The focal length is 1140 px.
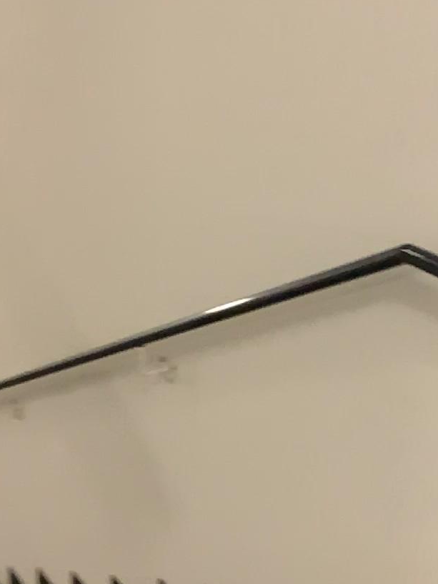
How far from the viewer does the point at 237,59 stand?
243 cm

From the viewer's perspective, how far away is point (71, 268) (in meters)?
3.41

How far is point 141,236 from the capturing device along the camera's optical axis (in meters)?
2.96

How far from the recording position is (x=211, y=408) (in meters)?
2.78

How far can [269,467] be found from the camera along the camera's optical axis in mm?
2570

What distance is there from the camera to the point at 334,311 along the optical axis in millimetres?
2268

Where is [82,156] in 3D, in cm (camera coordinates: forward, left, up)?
(319, 38, 38)

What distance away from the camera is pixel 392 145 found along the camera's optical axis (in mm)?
2024

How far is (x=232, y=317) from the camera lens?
2.50 m

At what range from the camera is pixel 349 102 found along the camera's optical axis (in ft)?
6.94
